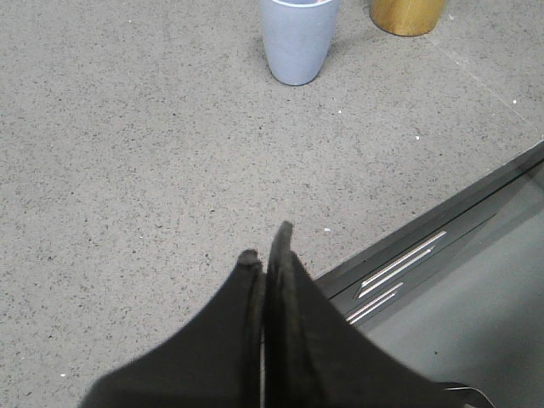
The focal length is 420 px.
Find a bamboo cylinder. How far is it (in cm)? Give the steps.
Position in the image: (403, 17)
Edges: (371, 17), (439, 17)
Size in pixels = 439 − 371 = 68 px
Real size ≈ 7.5 cm
Depth = focal length × real size ÷ size in pixels = 420 × 7.5 ÷ 68 = 46.3 cm
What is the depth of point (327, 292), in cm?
37.0
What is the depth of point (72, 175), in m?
0.390
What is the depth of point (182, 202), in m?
0.373
